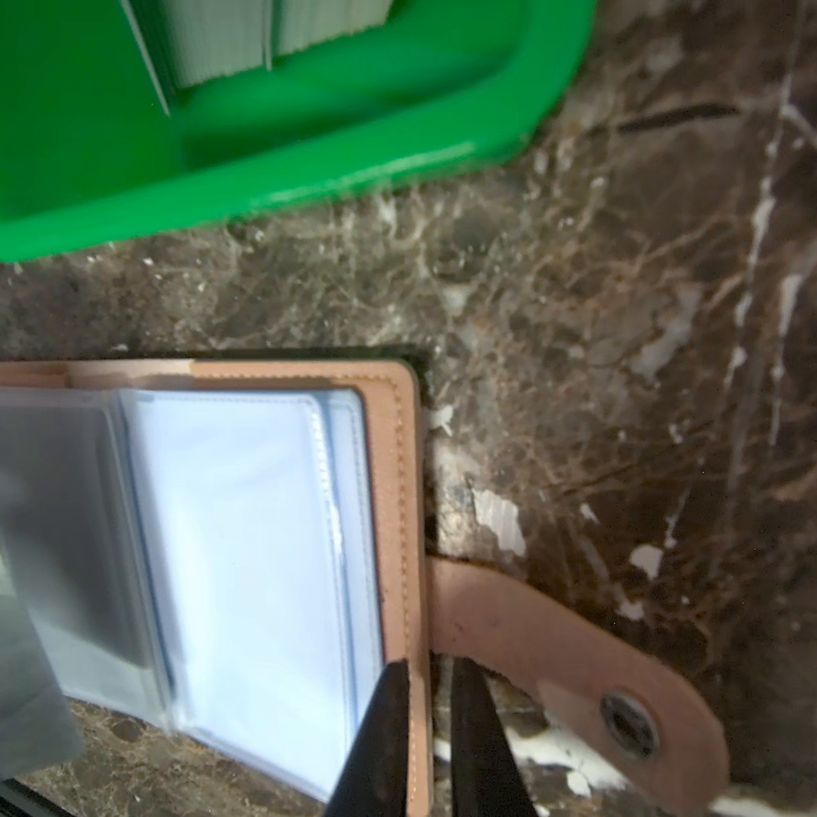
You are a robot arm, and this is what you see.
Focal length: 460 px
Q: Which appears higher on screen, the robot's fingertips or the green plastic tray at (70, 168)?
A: The green plastic tray at (70, 168).
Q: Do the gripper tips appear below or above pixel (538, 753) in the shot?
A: Above.
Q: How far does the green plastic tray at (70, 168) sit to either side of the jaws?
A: Left by 6.1 centimetres.
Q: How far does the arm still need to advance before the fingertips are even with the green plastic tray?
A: About 3.0 centimetres.
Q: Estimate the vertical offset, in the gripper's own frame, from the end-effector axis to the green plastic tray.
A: Up by 8.9 centimetres.
